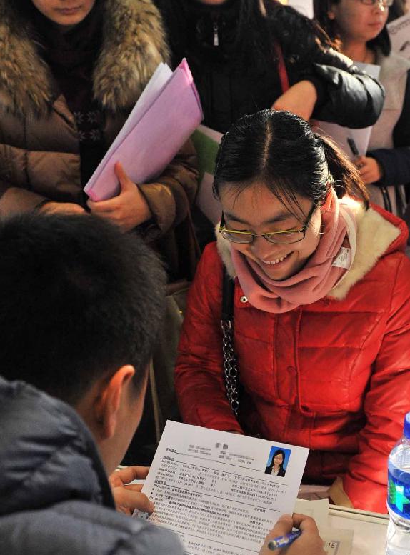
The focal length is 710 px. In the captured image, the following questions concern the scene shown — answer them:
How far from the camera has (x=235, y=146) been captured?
4.52 feet

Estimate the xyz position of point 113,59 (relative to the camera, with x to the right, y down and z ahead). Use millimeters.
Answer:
(-231, -552, 1785)

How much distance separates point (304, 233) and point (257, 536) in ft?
1.86

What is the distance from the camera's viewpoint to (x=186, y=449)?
1.20 meters

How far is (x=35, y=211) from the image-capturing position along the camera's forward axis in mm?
947

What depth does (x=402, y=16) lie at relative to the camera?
8.32ft

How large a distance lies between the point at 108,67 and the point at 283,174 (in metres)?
0.68

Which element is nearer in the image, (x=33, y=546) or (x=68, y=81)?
(x=33, y=546)

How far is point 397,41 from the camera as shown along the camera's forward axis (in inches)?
99.8

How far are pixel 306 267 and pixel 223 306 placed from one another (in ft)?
0.75

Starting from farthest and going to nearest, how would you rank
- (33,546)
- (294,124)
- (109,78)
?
1. (109,78)
2. (294,124)
3. (33,546)

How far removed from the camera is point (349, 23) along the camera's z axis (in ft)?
7.45

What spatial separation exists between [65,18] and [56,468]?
138 centimetres

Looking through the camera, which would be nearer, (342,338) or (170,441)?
(170,441)

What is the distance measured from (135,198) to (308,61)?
0.63 metres

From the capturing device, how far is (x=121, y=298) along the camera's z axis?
843 millimetres

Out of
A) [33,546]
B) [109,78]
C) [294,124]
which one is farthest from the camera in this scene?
[109,78]

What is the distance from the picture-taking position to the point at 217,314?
1.60 metres

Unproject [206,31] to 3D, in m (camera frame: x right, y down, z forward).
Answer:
(0.00, -0.68, 1.93)

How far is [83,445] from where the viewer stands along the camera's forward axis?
0.67 meters

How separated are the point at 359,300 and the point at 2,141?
3.23 ft

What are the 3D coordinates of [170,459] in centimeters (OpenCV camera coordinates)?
(-6, 31, 120)

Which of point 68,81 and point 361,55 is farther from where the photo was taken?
point 361,55
